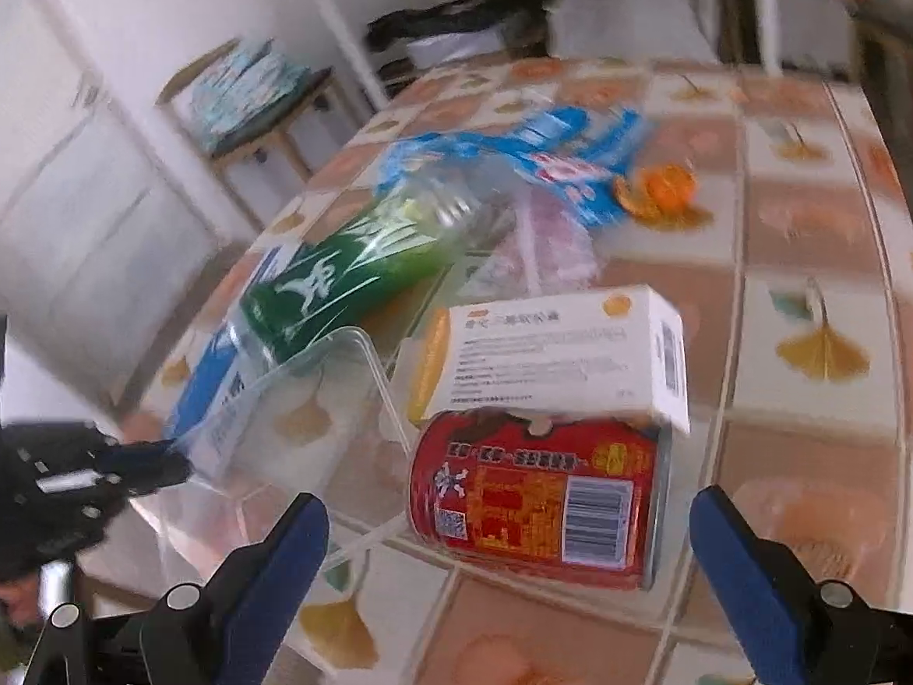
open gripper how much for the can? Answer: Approximately 0.047 metres.
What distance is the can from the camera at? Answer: Close to 0.148 metres.
